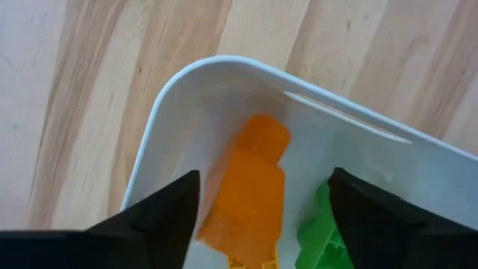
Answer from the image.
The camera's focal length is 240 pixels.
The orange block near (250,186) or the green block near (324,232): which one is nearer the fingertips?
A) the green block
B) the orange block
B)
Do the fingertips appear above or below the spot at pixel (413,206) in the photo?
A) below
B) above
B)
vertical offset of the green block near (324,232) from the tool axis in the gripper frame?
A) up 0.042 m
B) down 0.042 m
B)
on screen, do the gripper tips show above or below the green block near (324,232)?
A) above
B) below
A)
